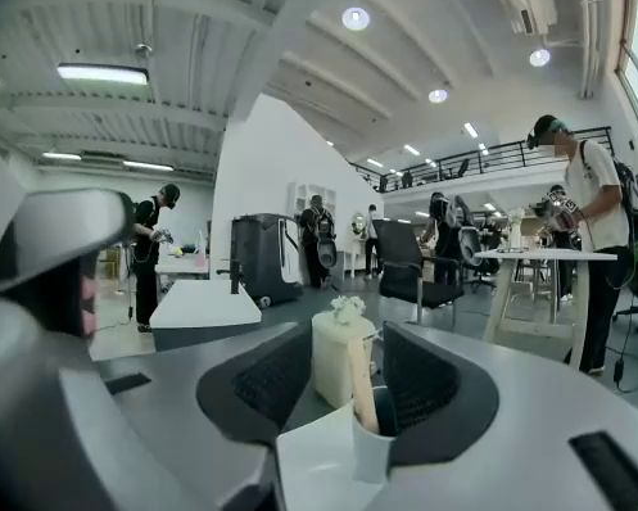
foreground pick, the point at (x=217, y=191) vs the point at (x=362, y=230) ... the point at (x=217, y=191)
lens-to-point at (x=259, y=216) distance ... 7 ft
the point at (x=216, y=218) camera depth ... 7 ft
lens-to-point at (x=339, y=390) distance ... 3 ft
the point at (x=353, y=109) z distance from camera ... 18 ft
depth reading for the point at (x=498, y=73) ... 8 ft
